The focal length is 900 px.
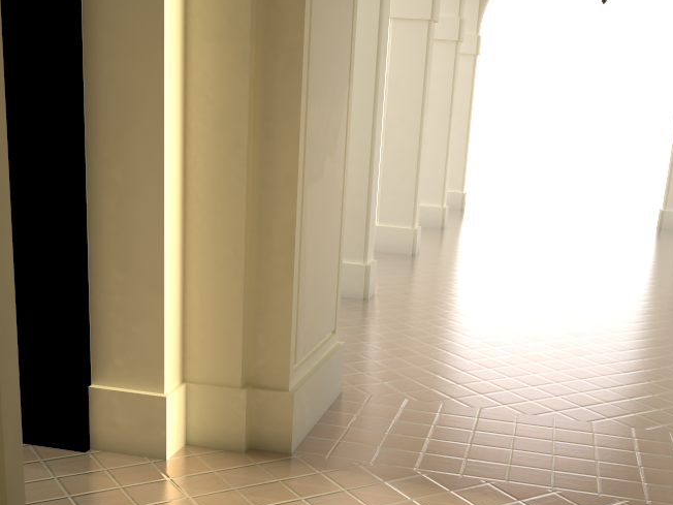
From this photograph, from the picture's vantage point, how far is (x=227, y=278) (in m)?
5.85

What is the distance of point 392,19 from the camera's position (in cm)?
1444

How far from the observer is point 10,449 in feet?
9.22

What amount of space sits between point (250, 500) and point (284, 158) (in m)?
2.10

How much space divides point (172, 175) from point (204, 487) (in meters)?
1.90

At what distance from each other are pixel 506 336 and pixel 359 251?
7.50 ft

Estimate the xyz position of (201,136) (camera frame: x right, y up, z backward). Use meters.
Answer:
(-0.82, 0.69, -5.76)

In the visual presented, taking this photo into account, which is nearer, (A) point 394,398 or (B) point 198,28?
(B) point 198,28

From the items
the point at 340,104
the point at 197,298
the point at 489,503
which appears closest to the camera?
the point at 489,503

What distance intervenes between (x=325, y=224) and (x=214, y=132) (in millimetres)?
1183

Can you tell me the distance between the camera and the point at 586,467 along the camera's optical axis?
601 centimetres

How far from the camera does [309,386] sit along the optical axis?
248 inches

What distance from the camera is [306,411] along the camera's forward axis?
247 inches

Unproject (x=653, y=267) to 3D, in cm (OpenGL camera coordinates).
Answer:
(535, -25, -1513)

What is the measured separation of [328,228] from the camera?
667 cm

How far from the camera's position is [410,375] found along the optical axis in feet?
26.2

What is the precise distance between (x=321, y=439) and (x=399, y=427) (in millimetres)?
674

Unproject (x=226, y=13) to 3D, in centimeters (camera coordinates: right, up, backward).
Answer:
(-64, 138, -562)

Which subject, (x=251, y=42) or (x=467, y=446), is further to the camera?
(x=467, y=446)

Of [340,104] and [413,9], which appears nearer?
[340,104]

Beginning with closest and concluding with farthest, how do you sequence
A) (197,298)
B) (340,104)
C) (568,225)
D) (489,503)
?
1. (489,503)
2. (197,298)
3. (340,104)
4. (568,225)

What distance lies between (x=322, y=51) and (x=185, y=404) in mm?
2464

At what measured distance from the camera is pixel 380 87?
1090 centimetres
